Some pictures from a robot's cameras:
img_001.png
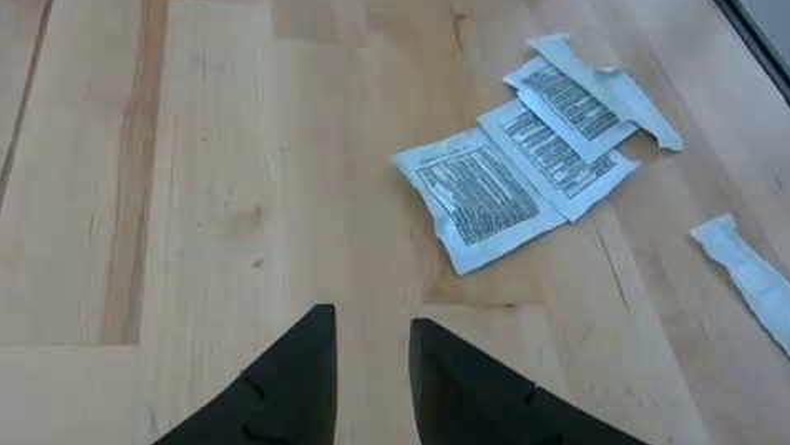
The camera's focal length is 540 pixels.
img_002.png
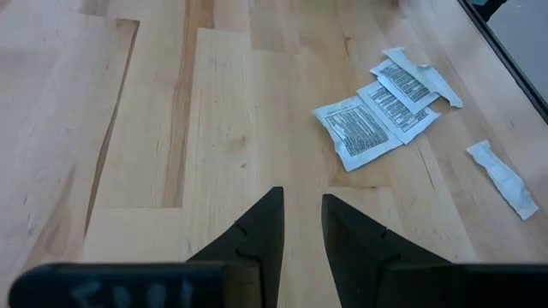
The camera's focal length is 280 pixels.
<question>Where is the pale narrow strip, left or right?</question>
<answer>right</answer>
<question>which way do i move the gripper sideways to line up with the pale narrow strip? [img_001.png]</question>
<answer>right</answer>
